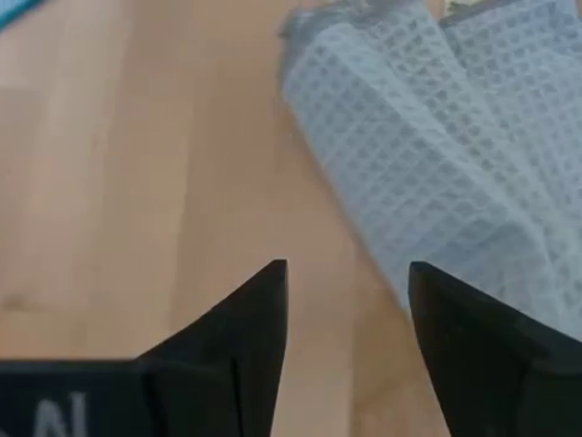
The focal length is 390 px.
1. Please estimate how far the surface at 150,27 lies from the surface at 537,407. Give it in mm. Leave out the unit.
255
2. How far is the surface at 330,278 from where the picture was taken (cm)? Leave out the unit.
19.1
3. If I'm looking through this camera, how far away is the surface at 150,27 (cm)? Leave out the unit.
23.2
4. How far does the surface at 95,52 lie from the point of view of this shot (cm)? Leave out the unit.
23.3
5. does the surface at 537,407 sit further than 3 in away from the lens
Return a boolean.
False
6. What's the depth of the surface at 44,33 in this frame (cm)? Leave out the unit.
23.9
